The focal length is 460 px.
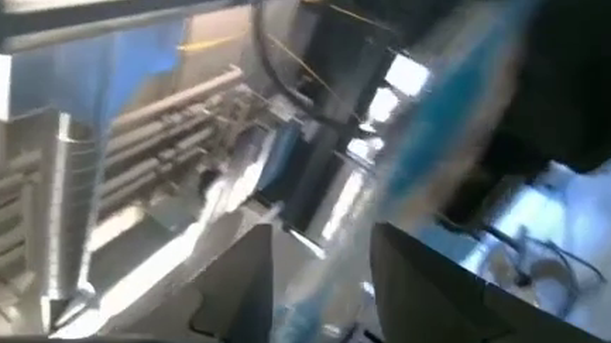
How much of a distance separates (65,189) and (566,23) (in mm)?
2514

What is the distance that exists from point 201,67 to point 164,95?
395 millimetres

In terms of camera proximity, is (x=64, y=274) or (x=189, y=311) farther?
(x=64, y=274)

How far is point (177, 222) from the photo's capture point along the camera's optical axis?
377.3 cm

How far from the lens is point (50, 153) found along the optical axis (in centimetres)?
211.8

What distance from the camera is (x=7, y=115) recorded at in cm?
159.4

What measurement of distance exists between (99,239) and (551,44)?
150.61 inches

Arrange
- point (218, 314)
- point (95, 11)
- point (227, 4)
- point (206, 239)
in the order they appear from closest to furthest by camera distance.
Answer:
point (218, 314) → point (95, 11) → point (227, 4) → point (206, 239)

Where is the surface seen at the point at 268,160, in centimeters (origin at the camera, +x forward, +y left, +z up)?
(499.2, 40.6, 12.8)

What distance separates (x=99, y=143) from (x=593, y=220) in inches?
125.75

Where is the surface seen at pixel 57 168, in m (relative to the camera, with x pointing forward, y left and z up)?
(2.168, 1.209, 0.015)

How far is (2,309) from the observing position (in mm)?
3080

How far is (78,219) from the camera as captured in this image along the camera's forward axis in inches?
96.66

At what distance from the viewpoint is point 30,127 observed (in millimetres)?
2256

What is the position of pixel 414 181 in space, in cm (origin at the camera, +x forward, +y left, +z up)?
(10.3, -2.4, -0.2)

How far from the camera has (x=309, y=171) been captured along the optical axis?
194.47 inches

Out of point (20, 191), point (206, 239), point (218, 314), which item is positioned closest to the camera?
point (218, 314)

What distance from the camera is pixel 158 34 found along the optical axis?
2198 millimetres

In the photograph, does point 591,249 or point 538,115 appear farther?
point 591,249

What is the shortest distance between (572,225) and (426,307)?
154.42 inches

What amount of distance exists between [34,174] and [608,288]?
3284mm

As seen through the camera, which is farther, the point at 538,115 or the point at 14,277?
the point at 14,277

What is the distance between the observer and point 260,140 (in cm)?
459.8
